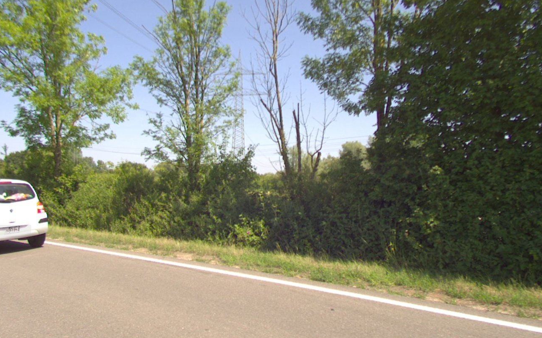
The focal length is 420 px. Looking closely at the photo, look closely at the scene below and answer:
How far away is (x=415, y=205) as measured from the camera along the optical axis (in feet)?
23.8

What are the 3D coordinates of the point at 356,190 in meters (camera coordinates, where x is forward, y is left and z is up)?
(8.11, -1.61, -0.40)

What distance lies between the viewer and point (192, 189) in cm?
1183

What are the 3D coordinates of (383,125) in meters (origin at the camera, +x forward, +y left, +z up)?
(7.94, -2.07, 0.79)

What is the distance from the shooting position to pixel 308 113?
10.1 m

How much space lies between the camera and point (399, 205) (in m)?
7.44

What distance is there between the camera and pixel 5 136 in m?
14.5

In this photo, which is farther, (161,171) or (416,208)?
(161,171)

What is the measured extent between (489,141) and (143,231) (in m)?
8.32

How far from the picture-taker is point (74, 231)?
10813 mm

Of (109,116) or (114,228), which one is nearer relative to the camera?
(114,228)

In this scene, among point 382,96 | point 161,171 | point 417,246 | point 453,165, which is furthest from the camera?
point 161,171

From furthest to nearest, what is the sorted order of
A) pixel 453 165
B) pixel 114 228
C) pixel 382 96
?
pixel 114 228 → pixel 382 96 → pixel 453 165

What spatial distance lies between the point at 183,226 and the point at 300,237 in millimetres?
3530

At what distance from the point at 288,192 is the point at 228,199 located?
57.8 inches

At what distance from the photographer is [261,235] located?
944 cm

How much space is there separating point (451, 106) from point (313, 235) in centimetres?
327

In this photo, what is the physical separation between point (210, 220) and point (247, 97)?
10.3 feet

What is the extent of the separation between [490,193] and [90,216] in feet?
36.6

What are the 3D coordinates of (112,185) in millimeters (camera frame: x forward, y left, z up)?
(14940, 5757, -590)

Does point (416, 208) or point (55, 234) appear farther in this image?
point (55, 234)

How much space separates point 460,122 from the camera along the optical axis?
7030 mm

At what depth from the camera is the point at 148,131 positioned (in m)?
11.8
